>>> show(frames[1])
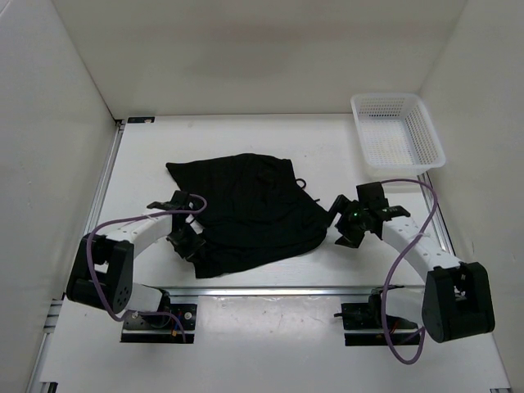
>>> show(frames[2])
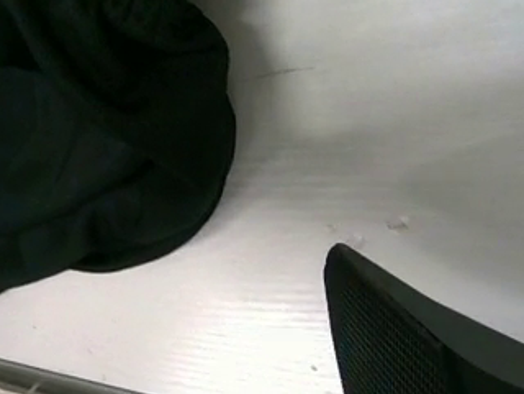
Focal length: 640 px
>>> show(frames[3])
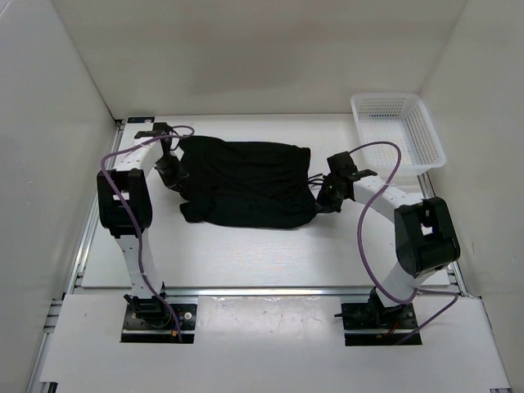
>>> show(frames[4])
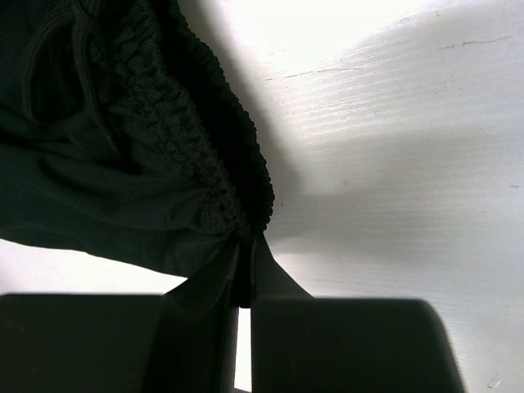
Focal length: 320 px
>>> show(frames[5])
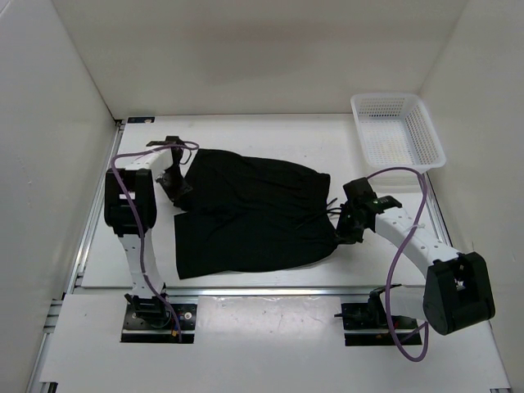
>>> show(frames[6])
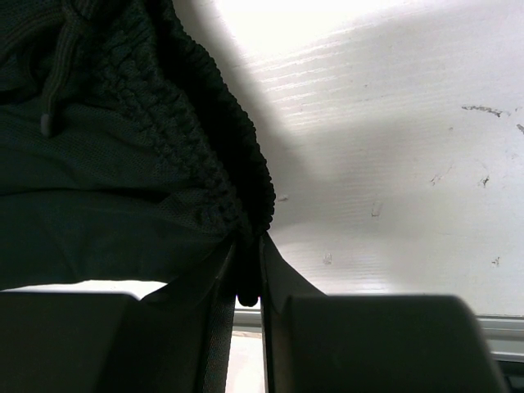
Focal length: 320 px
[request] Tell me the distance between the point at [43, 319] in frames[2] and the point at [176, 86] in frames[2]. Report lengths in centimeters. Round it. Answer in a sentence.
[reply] I get 20 cm.
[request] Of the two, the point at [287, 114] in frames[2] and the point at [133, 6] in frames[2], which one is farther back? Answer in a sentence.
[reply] The point at [287, 114] in frames[2] lies farther out.
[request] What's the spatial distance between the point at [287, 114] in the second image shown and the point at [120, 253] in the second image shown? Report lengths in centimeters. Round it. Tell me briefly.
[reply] approx 9 cm
